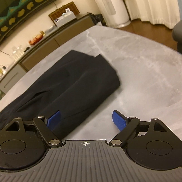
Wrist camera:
In camera coordinates, the surface at (12, 57) has a depth of 46.4 in.
The surface at (22, 11) is at a depth of 33.3 in.
From the camera's viewpoint, the closer of the surface at (20, 34) and the surface at (29, 12) is the surface at (29, 12).
The estimated depth of the surface at (19, 21) from the camera is 35.8 in.
The distance between the lens and the surface at (1, 53) is 41.4 in.
